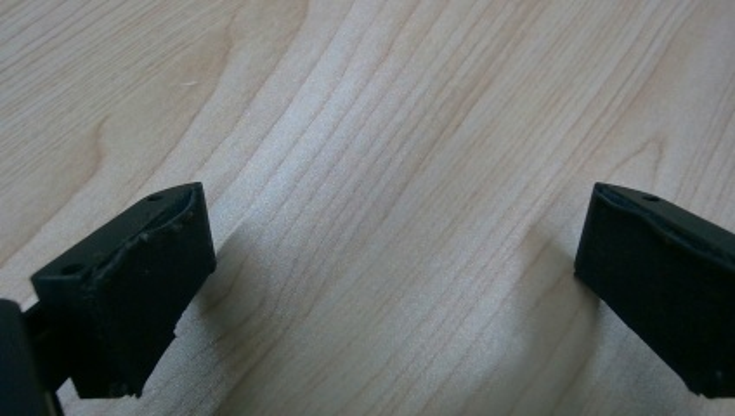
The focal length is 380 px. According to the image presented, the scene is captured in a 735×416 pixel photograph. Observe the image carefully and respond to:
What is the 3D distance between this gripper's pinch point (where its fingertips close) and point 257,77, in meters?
0.065

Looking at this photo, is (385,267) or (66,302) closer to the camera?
(66,302)

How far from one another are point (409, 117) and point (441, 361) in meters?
0.067

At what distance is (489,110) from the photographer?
0.112m

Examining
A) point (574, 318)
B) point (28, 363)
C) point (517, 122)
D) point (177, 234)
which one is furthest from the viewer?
point (517, 122)

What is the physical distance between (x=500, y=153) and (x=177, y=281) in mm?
87

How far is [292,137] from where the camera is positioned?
0.108m

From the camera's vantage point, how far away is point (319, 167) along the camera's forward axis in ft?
0.344

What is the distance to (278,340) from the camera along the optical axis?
8.8cm

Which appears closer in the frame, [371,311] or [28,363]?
[28,363]

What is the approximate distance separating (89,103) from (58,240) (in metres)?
0.044

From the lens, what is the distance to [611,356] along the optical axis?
86 millimetres

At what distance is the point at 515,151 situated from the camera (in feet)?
0.351

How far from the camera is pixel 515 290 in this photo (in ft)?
0.303

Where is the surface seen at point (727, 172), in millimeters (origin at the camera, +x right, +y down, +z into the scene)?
(102, -10, 105)

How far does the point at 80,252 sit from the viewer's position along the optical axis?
0.179ft

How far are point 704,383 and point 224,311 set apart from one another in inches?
3.69

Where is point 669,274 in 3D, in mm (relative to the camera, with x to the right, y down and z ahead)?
(52, 12, 64)

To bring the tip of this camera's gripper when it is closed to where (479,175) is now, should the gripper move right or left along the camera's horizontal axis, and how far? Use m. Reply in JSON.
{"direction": "right", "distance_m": 0.021}

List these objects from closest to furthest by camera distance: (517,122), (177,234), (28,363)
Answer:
(28,363) < (177,234) < (517,122)

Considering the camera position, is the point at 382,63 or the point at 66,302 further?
the point at 382,63

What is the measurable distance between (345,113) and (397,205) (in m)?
0.033

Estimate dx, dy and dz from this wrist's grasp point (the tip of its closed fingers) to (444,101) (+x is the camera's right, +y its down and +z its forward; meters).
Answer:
(0.013, -0.039, 0.001)

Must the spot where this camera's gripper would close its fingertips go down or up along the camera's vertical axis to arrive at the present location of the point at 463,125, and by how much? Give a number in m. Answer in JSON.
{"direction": "up", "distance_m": 0.031}

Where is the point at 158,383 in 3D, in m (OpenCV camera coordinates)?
(-0.047, 0.040, 0.084)

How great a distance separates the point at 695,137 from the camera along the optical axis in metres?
0.109

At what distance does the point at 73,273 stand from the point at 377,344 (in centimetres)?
6.0
